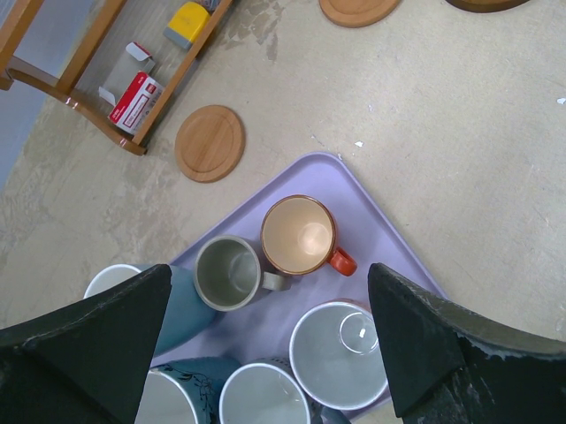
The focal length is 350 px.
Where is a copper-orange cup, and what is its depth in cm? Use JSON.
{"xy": [299, 230], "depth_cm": 32.4}
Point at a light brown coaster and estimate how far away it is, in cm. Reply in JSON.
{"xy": [210, 141], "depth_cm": 38.6}
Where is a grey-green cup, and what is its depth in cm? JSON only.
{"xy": [231, 277], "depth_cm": 34.5}
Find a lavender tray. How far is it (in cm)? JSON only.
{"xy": [250, 333], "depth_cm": 34.0}
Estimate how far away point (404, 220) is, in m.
0.31
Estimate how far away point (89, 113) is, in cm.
40.7
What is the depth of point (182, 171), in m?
0.40
